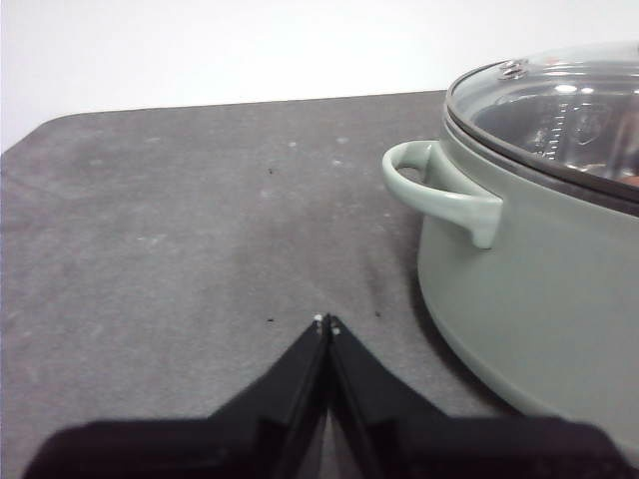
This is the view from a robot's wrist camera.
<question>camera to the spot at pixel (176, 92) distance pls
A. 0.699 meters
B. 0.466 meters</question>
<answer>A. 0.699 meters</answer>
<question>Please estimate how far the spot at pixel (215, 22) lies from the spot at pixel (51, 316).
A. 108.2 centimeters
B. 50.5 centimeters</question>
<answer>B. 50.5 centimeters</answer>
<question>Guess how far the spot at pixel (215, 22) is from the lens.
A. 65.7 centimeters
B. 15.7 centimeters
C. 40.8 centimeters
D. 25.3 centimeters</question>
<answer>A. 65.7 centimeters</answer>
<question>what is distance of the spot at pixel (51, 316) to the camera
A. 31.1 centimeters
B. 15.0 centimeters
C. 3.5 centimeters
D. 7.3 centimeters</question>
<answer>A. 31.1 centimeters</answer>
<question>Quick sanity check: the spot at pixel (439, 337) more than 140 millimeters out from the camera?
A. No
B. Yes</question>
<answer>B. Yes</answer>
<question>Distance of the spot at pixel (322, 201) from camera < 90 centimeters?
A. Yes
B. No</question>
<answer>A. Yes</answer>
